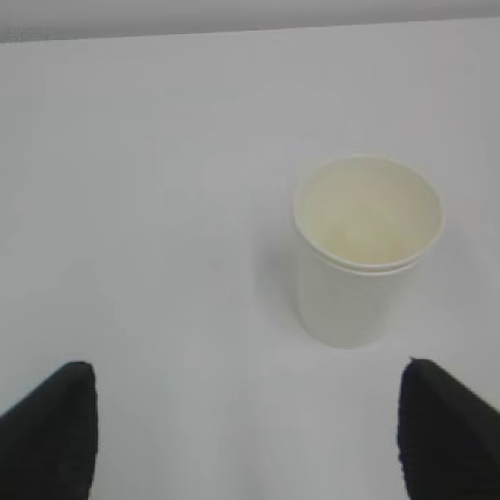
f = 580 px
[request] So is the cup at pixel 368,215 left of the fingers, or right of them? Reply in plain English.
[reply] In the photo, the cup at pixel 368,215 is found to the right of the gripper.
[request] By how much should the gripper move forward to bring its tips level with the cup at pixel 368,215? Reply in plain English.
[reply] The forward offset of the cup at pixel 368,215 from the gripper's fingertips along the gripper's axis is 19.2 centimetres.
